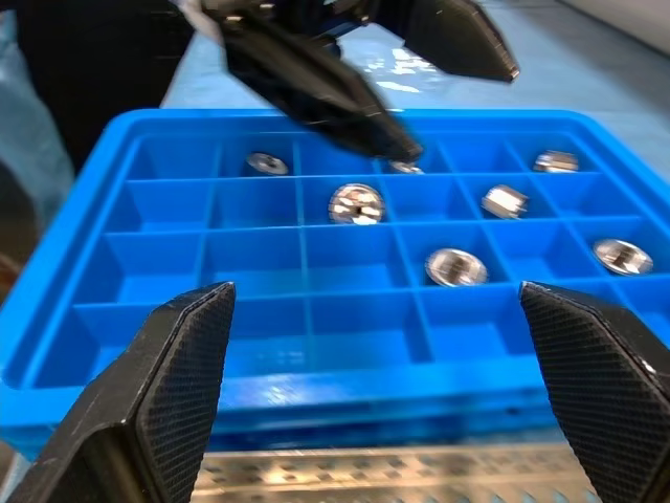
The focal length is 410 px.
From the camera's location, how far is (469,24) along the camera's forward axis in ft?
0.491

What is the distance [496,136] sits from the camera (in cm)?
31.9

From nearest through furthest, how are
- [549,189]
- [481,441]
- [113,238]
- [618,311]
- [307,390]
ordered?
[618,311] < [307,390] < [481,441] < [113,238] < [549,189]

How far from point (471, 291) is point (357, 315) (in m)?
0.060

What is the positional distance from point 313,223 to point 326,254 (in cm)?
4.3

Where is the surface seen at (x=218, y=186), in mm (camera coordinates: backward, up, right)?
(-265, 42, -71)

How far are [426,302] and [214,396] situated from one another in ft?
0.478

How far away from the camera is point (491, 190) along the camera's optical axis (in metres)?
0.289

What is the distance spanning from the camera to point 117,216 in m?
0.242

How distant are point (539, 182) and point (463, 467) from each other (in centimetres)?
20.5

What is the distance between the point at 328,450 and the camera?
0.557 ft

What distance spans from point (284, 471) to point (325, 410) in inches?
1.60

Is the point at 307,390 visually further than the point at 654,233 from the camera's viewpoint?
No

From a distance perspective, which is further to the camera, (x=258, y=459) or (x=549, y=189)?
(x=549, y=189)

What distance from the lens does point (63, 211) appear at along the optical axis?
211 mm

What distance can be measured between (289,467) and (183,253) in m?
0.128

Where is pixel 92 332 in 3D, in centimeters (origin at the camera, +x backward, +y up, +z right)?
(-19.3, -3.8, -11.2)

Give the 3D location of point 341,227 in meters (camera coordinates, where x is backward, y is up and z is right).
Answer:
(-0.238, 0.014, 0.007)

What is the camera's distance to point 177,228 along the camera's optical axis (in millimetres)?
273

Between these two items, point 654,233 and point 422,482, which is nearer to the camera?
point 422,482

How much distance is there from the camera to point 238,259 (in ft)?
0.790

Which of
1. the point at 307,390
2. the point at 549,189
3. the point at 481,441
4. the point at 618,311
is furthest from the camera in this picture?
the point at 549,189

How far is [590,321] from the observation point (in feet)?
0.248
